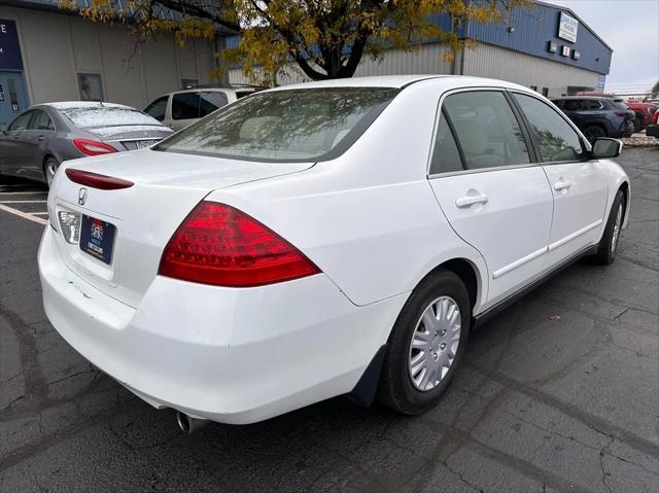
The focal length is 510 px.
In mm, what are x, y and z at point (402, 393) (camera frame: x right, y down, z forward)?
(337, 684, 2373)

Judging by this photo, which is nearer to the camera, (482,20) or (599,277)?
(599,277)

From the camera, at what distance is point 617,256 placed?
209 inches

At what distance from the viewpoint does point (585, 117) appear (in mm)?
16734

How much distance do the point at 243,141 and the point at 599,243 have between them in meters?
3.56

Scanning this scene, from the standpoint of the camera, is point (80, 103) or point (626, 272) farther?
point (80, 103)

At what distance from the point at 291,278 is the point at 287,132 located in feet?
3.45

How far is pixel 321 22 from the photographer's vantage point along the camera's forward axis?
8328 mm

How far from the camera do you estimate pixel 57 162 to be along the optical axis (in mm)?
7031

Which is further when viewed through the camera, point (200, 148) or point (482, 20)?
point (482, 20)

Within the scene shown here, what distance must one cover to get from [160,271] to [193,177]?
0.39 m

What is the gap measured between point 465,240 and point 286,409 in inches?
47.2

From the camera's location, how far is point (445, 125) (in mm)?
2633

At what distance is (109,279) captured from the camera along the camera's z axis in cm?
206

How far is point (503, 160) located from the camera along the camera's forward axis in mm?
3010

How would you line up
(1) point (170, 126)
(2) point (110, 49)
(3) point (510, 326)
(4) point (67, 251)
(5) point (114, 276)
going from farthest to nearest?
1. (2) point (110, 49)
2. (1) point (170, 126)
3. (3) point (510, 326)
4. (4) point (67, 251)
5. (5) point (114, 276)

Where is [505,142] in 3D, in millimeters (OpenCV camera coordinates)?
(1068, -633, 3109)

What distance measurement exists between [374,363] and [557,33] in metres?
27.9

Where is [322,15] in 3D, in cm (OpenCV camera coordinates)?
(-11, -366, 812)

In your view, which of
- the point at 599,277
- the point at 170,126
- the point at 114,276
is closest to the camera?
the point at 114,276

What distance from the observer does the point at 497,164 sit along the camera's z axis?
294 centimetres

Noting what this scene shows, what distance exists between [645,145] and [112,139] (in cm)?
1686

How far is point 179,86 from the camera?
16688 mm
